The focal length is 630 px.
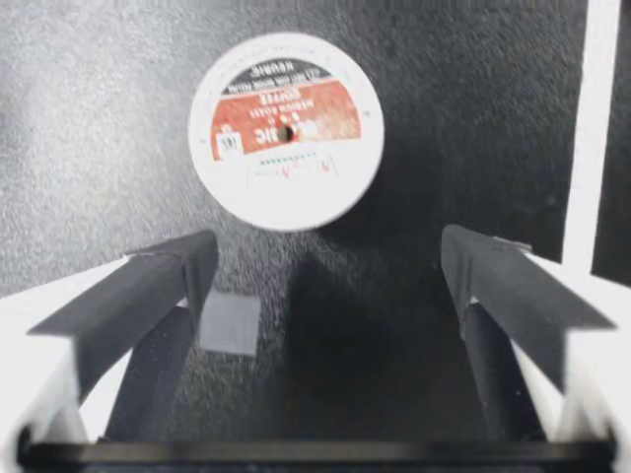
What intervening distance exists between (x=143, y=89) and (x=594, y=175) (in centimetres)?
14.7

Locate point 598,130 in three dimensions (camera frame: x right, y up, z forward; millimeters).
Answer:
(90, 36, 196)

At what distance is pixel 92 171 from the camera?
20.9 centimetres

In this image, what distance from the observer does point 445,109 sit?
200 millimetres

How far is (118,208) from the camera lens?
20.8 cm

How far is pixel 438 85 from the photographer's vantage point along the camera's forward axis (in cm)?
20.0

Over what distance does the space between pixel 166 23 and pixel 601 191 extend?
0.150m

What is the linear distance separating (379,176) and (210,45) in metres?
0.070

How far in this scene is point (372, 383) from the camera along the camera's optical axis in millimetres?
203

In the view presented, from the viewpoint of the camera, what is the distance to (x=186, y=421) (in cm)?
20.8

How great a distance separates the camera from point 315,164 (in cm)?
16.4

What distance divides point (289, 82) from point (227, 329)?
0.085 m

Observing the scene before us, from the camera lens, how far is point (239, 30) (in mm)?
205

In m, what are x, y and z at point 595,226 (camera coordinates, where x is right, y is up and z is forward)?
(0.088, 0.006, 0.196)

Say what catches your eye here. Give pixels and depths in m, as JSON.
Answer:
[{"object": "red-printed lid", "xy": [287, 131], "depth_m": 0.166}]
